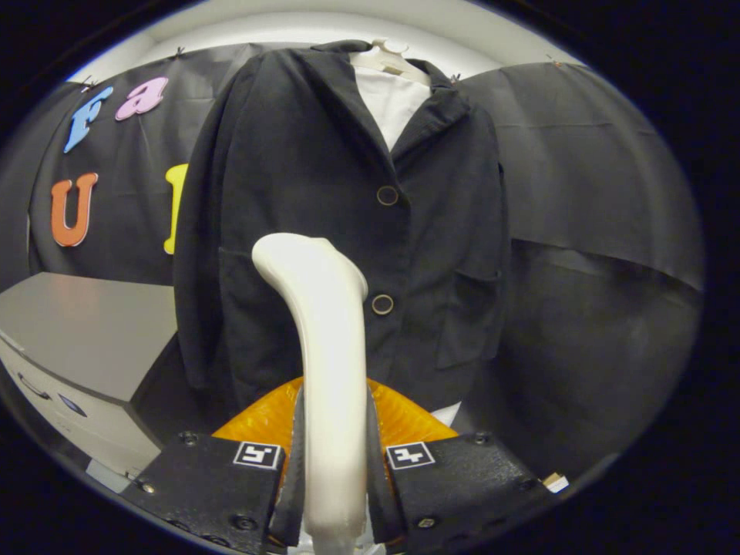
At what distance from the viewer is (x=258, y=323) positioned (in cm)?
23.2

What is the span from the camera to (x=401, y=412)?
3.79 inches

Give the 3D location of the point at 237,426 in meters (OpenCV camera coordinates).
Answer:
(-0.051, 0.070, 0.071)

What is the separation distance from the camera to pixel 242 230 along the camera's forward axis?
0.216 metres

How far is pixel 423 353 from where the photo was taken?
31.7 cm

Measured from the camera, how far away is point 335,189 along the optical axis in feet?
0.749

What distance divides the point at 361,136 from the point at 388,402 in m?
0.252

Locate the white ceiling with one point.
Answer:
(273, 23)

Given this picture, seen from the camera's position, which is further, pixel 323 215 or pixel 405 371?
pixel 405 371

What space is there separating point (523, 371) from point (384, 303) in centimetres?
53.7

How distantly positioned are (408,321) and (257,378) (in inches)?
7.58

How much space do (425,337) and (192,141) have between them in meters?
0.821

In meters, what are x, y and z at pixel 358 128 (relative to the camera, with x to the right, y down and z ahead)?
(-0.007, -0.170, 0.205)

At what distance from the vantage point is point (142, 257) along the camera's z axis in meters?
0.523

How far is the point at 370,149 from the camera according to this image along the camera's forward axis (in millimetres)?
214

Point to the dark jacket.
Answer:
(334, 232)

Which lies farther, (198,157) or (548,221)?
(548,221)

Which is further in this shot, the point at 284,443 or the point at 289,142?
the point at 289,142

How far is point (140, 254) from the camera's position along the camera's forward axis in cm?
51.6
